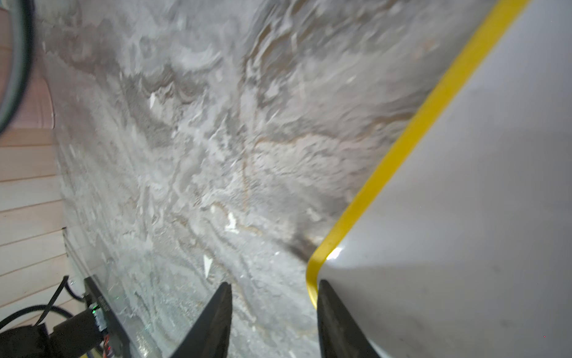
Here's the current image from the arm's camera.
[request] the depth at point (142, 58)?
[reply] 15.8 cm.
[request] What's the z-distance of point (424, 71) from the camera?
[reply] 6.8 cm.
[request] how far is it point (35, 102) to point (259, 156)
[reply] 52.0 cm.
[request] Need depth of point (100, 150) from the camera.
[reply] 24.9 cm.
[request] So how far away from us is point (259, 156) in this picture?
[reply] 11.0 cm.
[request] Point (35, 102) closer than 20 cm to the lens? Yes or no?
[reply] No.
